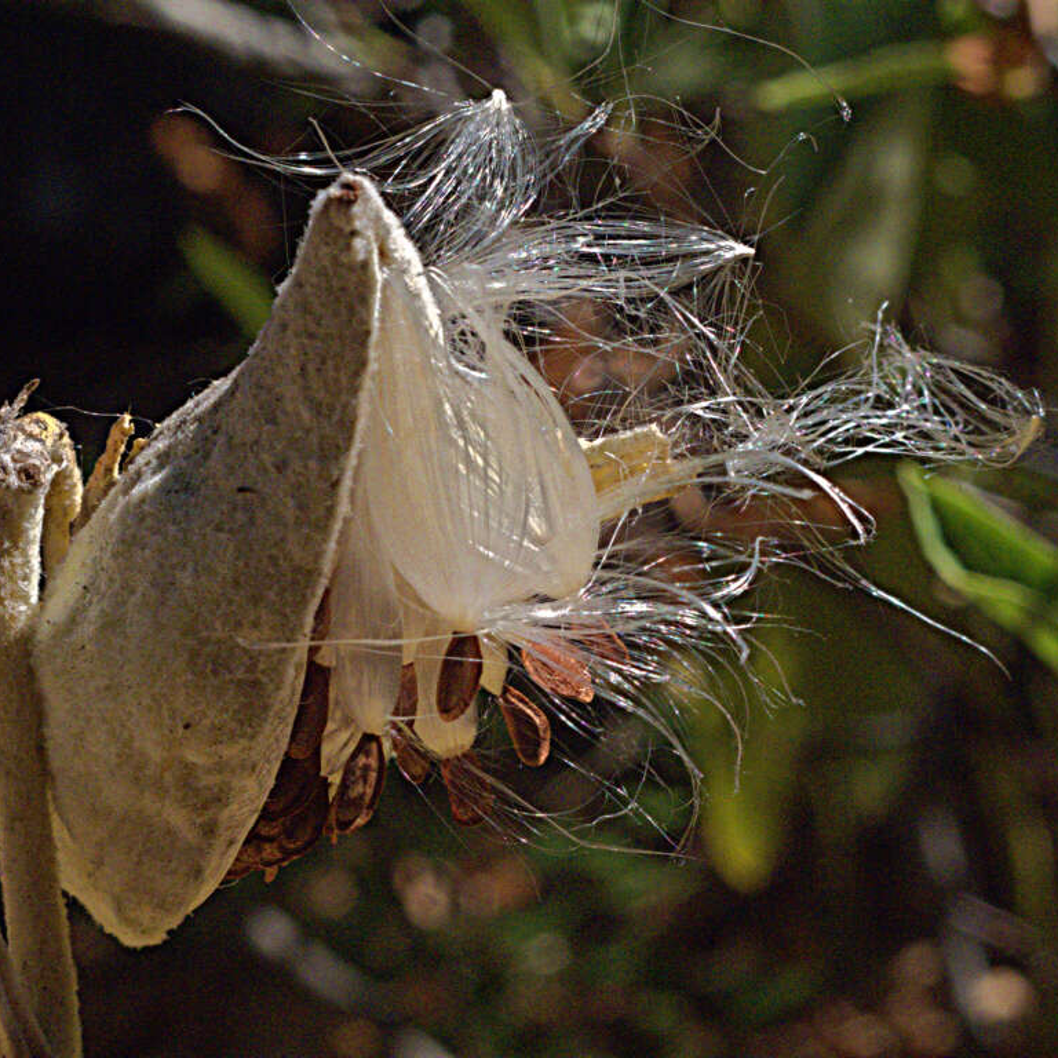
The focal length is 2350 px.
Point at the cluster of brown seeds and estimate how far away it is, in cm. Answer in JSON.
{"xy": [367, 759], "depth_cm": 23.1}
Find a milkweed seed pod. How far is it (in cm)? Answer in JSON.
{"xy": [438, 517], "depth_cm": 22.4}
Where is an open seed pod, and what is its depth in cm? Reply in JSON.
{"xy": [210, 594], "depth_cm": 20.5}
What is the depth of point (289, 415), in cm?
20.0
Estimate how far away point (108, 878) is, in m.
0.222
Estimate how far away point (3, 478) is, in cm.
21.9
